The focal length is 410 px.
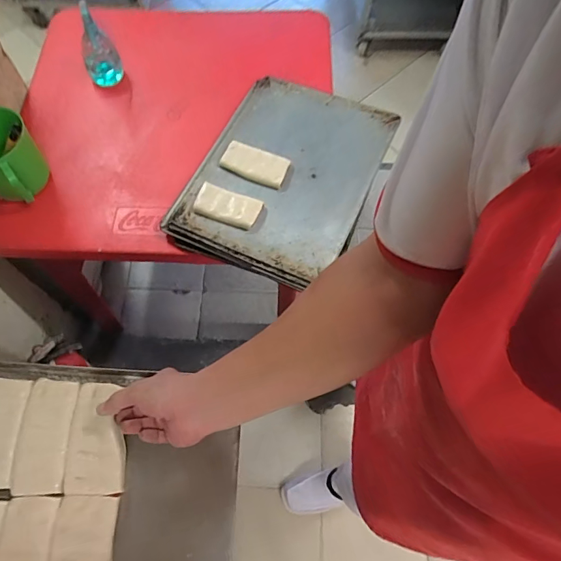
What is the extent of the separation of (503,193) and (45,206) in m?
0.90

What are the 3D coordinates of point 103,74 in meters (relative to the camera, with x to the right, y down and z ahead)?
(-0.472, -0.545, 1.050)

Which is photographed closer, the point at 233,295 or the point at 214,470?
the point at 214,470

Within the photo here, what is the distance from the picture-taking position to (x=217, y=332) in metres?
1.49

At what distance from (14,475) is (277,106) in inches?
34.75

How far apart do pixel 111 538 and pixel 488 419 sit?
0.45 m

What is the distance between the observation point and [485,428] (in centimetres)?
22.3

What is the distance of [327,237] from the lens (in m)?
0.82

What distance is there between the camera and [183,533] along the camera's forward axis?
48.2 cm

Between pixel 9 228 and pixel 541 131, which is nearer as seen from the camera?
pixel 541 131

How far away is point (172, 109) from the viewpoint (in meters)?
1.02

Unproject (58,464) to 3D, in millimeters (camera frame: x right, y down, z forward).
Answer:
(-278, 229, 478)

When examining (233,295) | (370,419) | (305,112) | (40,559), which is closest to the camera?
(40,559)

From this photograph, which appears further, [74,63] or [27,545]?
[74,63]

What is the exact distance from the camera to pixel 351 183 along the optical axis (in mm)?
885

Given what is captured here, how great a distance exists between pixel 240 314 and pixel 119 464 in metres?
1.05

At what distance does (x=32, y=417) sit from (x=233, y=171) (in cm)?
60.3

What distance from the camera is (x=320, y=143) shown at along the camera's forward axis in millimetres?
927

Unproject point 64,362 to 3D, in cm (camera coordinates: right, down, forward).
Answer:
(-55.6, 21.0, 98.9)

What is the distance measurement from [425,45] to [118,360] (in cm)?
226.4

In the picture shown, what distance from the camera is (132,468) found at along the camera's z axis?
1.597ft

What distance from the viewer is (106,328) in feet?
4.63

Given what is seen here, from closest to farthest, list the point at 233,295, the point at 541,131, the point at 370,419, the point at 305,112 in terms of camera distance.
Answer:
1. the point at 541,131
2. the point at 370,419
3. the point at 305,112
4. the point at 233,295
